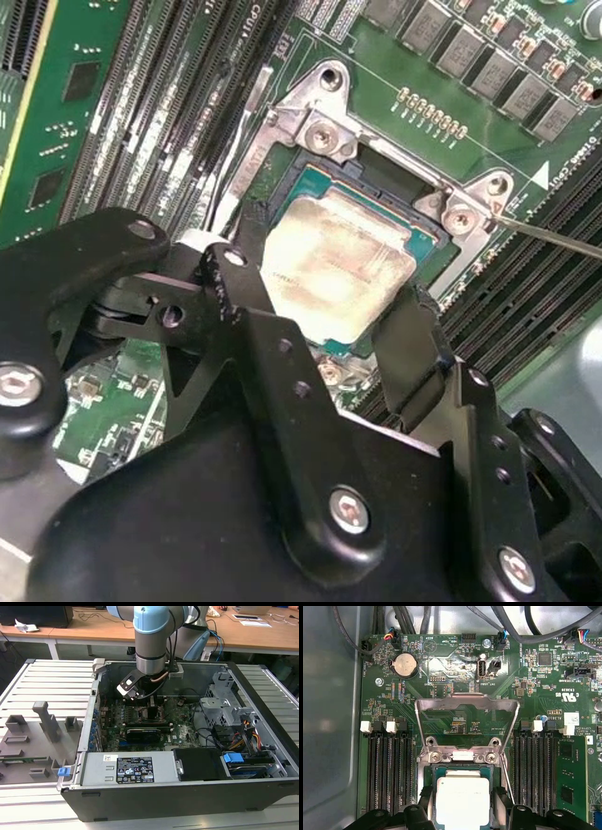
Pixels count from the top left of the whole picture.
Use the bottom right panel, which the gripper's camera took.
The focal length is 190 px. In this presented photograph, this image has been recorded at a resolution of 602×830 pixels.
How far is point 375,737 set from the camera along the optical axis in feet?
0.51

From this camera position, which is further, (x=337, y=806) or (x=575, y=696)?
(x=575, y=696)

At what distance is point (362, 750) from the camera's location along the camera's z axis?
0.16m

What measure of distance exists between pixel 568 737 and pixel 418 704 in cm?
11.5

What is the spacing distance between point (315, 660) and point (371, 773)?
0.10 m

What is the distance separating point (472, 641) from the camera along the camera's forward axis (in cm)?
16.6

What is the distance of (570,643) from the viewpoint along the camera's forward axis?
168mm

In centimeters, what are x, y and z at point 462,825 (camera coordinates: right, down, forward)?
(0.8, 8.7, 15.1)

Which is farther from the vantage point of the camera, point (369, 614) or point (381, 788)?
point (369, 614)

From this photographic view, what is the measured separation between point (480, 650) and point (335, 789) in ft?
0.53

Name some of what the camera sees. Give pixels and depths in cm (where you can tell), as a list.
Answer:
- thin silver cpu cover (467, 699)
- small silver-grey square cpu (462, 805): 15.1 cm

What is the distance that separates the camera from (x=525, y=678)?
0.546ft

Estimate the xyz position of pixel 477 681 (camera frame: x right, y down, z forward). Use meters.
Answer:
(0.022, -0.032, 0.167)

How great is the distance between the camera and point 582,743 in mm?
131

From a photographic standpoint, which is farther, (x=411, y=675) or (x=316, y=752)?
(x=411, y=675)

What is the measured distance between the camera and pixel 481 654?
0.512ft

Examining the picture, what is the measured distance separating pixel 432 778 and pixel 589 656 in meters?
0.17

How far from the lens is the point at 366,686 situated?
0.17 metres
